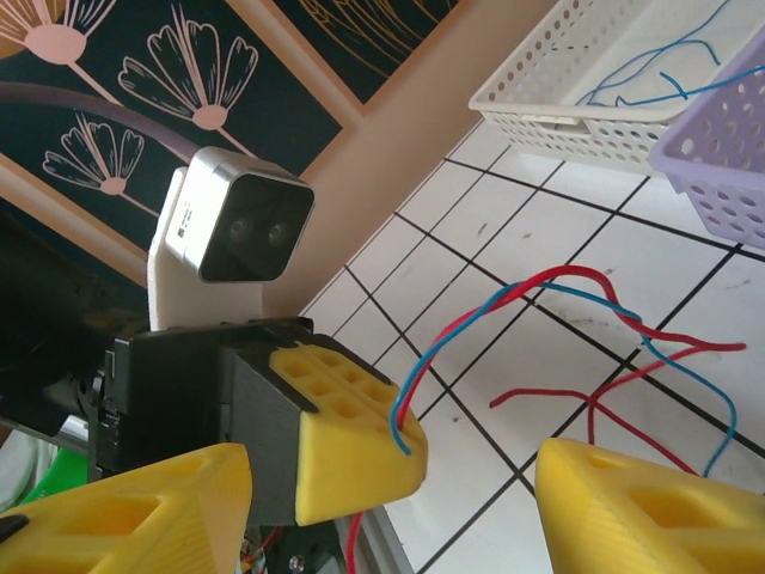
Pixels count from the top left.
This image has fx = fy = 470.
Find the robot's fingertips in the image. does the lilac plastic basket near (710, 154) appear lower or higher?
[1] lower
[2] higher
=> 2
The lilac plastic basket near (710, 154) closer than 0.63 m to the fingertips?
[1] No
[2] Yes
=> 2
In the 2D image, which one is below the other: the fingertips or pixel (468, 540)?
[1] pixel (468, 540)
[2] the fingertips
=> 1
